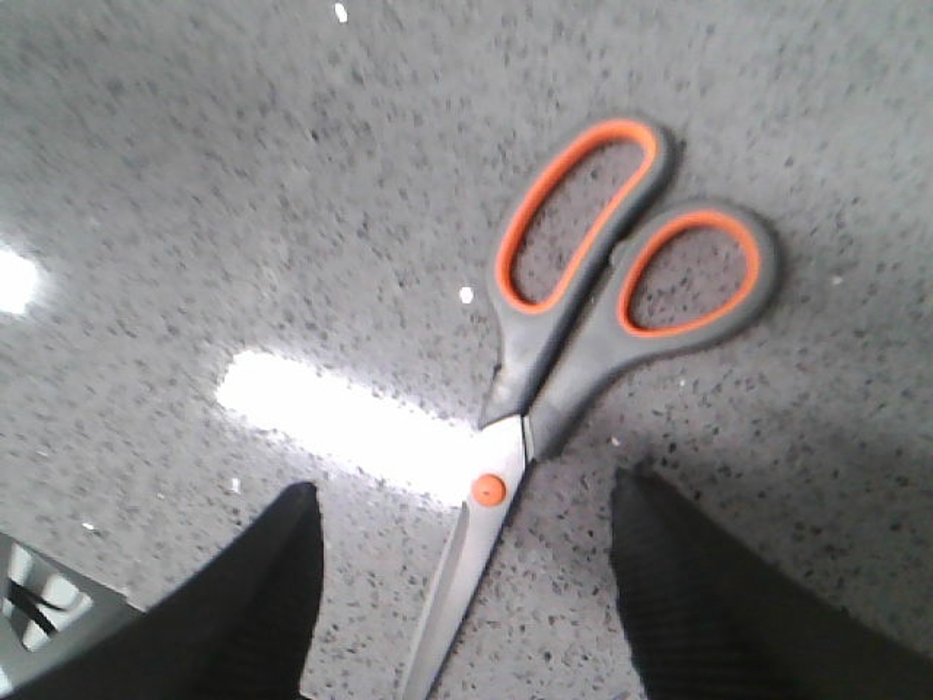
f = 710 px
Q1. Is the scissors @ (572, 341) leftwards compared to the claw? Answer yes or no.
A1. No

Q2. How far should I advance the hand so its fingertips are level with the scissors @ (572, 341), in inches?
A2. 3.8 inches

